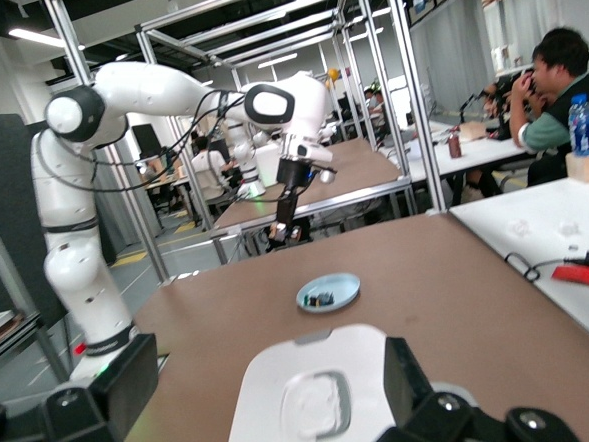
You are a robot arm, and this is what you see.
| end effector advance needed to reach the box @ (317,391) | 345 millimetres |
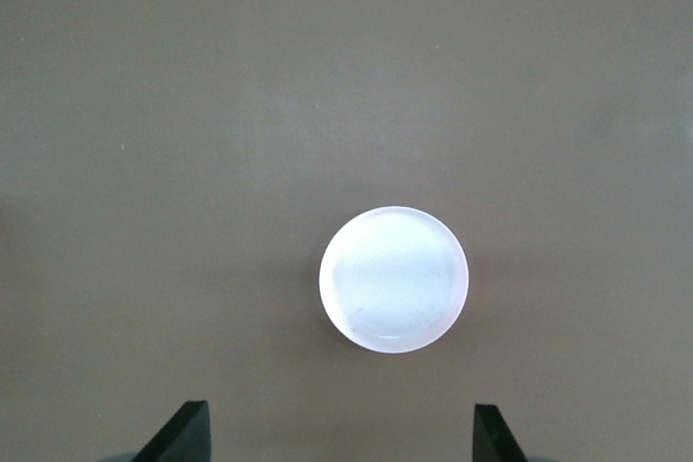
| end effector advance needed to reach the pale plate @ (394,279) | 408 millimetres |
